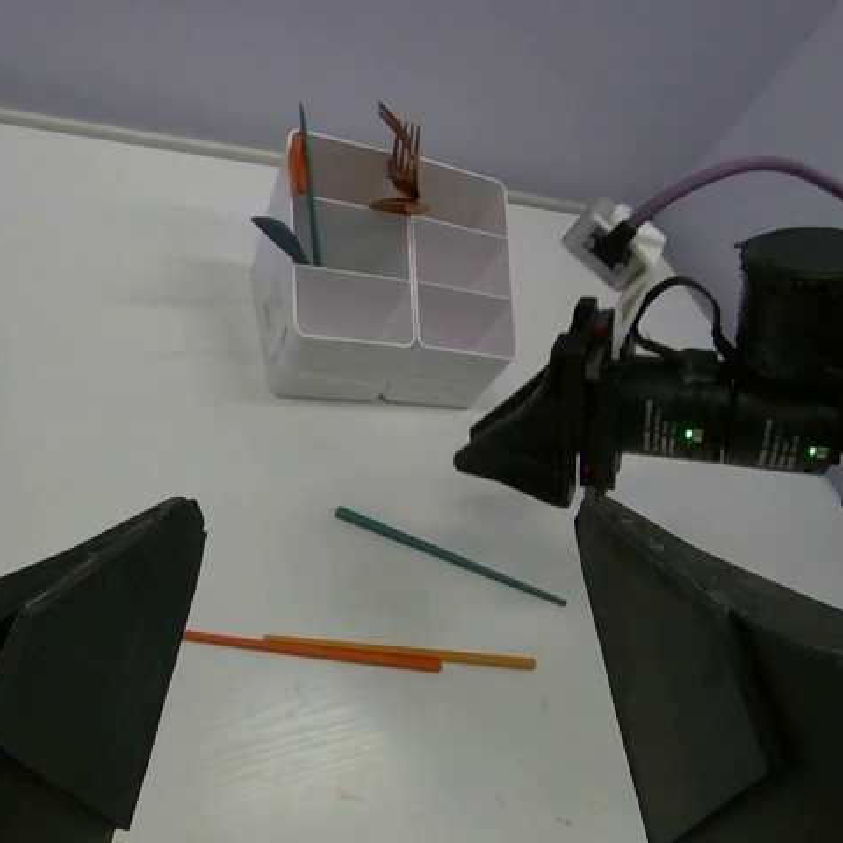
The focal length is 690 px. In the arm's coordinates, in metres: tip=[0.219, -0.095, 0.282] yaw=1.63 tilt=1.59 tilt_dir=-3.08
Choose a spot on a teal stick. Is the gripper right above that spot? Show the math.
Teal stick: at (343, 513)
Spot straight below the gripper: (183, 790)
Offset right in the image ≈ 0.074 m
Offset up in the image ≈ 0.184 m
Image right, in the arm's axes = (cos(yaw), sin(yaw)) = (cos(1.63), sin(1.63)) = (-0.059, 0.998)
Image up, in the arm's axes = (-sin(yaw), cos(yaw)) = (-0.998, -0.059)
Move = offset right * image right + offset up * image up = 0.074 * (-0.059, 0.998) + 0.184 * (-0.998, -0.059) = (-0.188, 0.063) m
New position = tip + move = (0.219, -0.095) + (-0.188, 0.063) = (0.031, -0.032) m
Length of the move = sqrt((-0.188)^2 + 0.063^2) = 0.198 m
Lined up (within 0.02 m)? 0.198 >= 0.02, so no
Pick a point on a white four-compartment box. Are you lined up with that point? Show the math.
White four-compartment box: at (401, 317)
Spot straight below the gripper: (183, 790)
Offset right in the image ≈ 0.087 m
Offset up in the image ≈ 0.323 m
Image right, in the arm's axes = (cos(yaw), sin(yaw)) = (cos(1.63), sin(1.63)) = (-0.059, 0.998)
Image up, in the arm's axes = (-sin(yaw), cos(yaw)) = (-0.998, -0.059)
Move = offset right * image right + offset up * image up = 0.087 * (-0.059, 0.998) + 0.323 * (-0.998, -0.059) = (-0.327, 0.068) m
New position = tip + move = (0.219, -0.095) + (-0.327, 0.068) = (-0.108, -0.027) m
Length of the move = sqrt((-0.327)^2 + 0.068^2) = 0.334 m
Lined up (within 0.02 m)? 0.334 >= 0.02, so no
